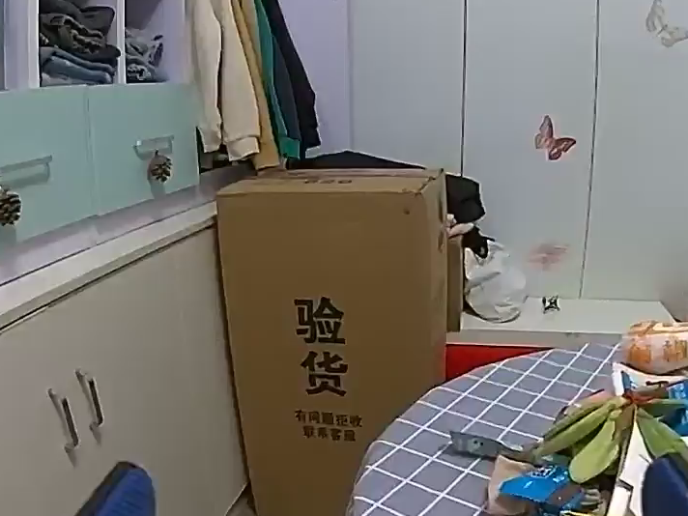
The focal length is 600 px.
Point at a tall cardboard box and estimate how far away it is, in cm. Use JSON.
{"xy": [331, 336], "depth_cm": 123.6}
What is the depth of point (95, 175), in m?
0.96
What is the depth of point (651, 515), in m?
0.10
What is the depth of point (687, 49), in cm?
154.3
